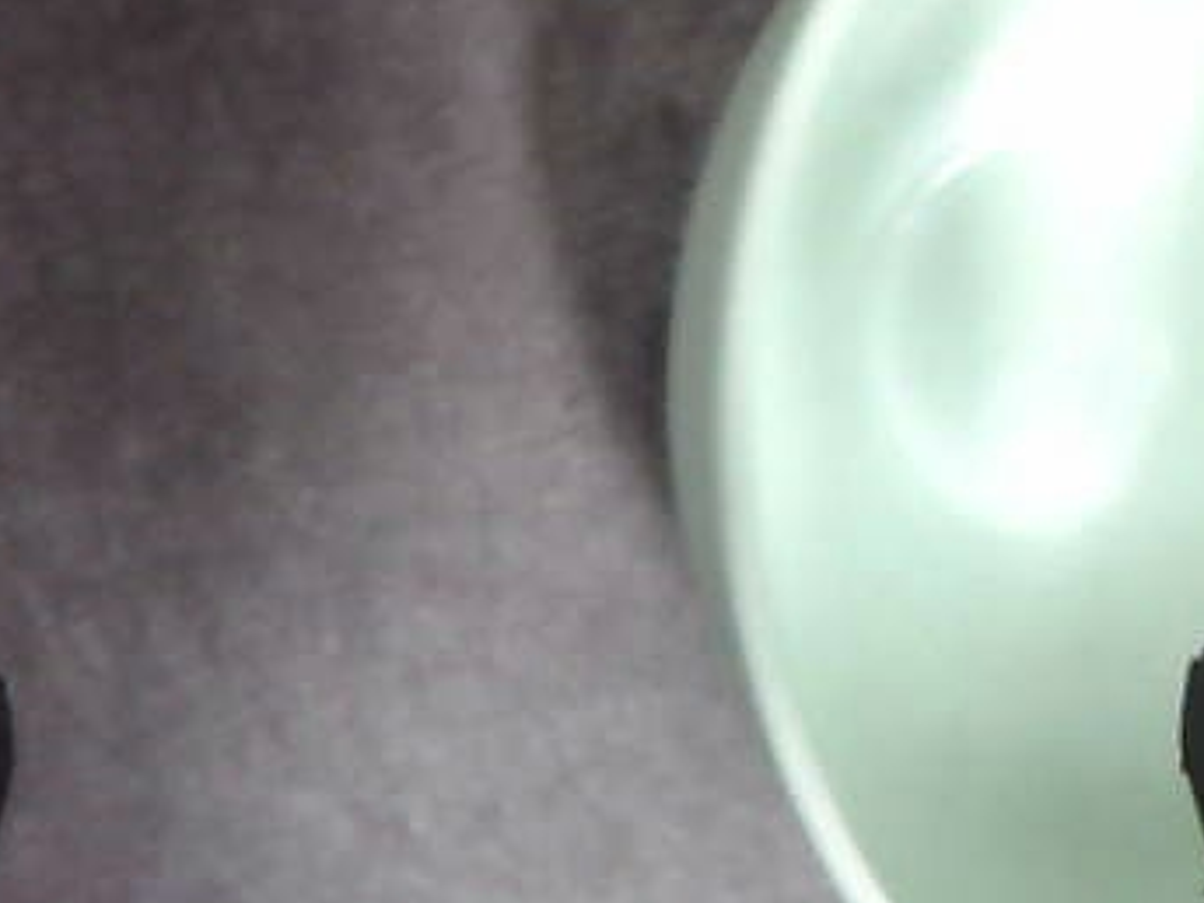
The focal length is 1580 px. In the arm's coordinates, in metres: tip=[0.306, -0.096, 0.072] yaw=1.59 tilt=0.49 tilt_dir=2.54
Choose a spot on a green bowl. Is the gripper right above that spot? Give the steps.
Green bowl: at (1188, 267)
Where the gripper would land: (477, 614)
Gap right in the picture: about 0.083 m
Gap up in the picture: about 0.037 m
Picture right, in the arm's axes = (cos(yaw), sin(yaw)) = (cos(1.59), sin(1.59)) = (-0.019, 1.000)
Picture up, in the arm's axes = (-sin(yaw), cos(yaw)) = (-1.000, -0.019)
Move = gap right * picture right + gap up * picture up = 0.083 * (-0.019, 1.000) + 0.037 * (-1.000, -0.019) = (-0.039, 0.082) m
New position = tip + move = (0.306, -0.096) + (-0.039, 0.082) = (0.267, -0.014) m
Length of the move = sqrt((-0.039)^2 + 0.082^2) = 0.091 m
Lined up (within 0.02 m)? 0.091 >= 0.02, so no
